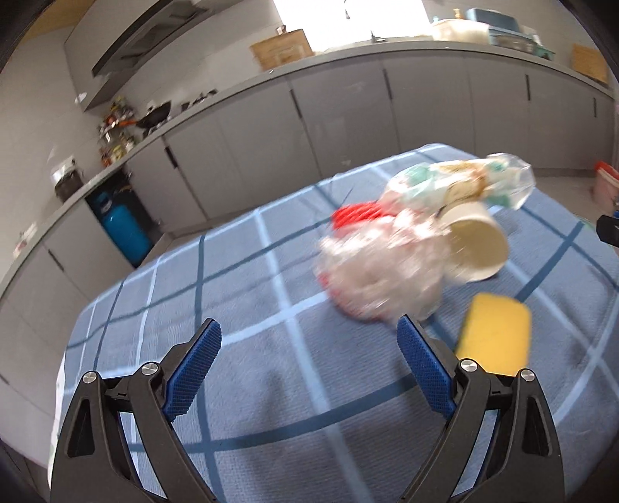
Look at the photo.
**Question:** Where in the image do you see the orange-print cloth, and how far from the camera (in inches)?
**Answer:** Not visible

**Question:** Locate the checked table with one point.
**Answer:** [240, 278]

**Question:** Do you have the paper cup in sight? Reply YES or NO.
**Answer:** YES

